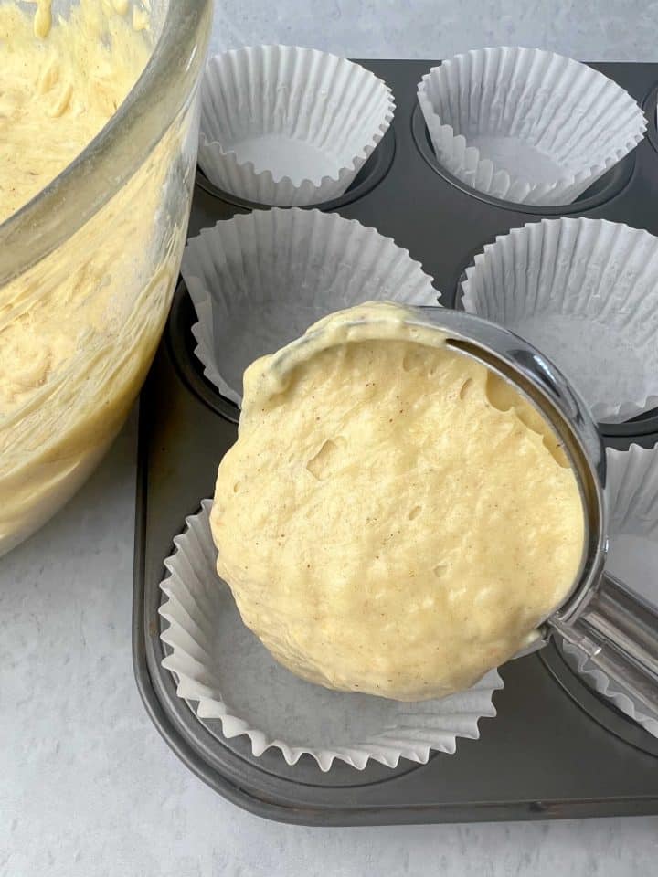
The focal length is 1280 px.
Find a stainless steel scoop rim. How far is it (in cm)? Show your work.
Location: (528, 385)
Edges: (383, 311), (605, 523)
Size in the image = √((605 - 383)² + (523 - 311)²) = 307 px
True size ≈ 4.6 cm
Depth = focal length · true size / size in the image = 1280 · 4.6 / 307 = 19.2 cm
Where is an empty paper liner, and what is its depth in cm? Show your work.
Location: (281, 694)
Edges: (160, 612), (453, 752)
Size in the image = √((453 - 160)² + (752 - 612)²) = 325 px
True size ≈ 6.5 cm
Depth = focal length · true size / size in the image = 1280 · 6.5 / 325 = 25.6 cm
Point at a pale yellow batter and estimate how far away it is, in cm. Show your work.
Location: (392, 511)
Edges: (293, 349), (491, 667)
Size in the image = √((491 - 293)² + (667 - 349)²) = 375 px
True size ≈ 6.4 cm
Depth = focal length · true size / size in the image = 1280 · 6.4 / 375 = 21.8 cm
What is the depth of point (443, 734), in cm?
24.5
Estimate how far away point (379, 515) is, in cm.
22.0
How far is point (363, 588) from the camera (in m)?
0.22
